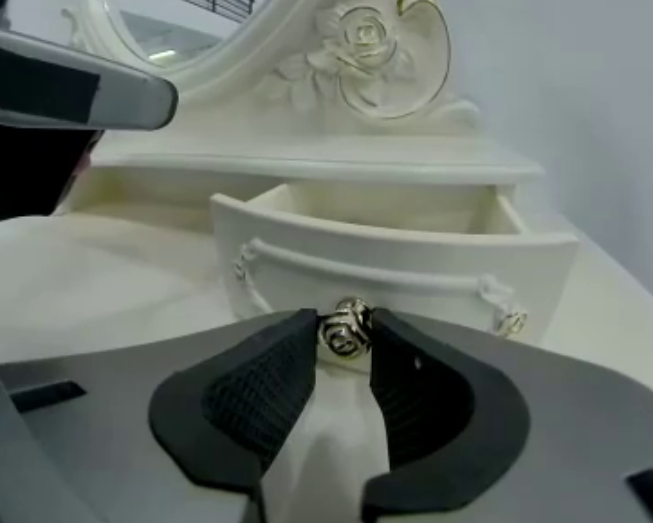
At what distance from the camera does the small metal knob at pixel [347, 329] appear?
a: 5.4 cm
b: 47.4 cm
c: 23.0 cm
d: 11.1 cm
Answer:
d: 11.1 cm
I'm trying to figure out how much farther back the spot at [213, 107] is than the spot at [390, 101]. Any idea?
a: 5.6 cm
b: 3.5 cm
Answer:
a: 5.6 cm
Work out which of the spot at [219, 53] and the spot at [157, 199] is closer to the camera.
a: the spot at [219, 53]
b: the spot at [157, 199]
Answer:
a: the spot at [219, 53]
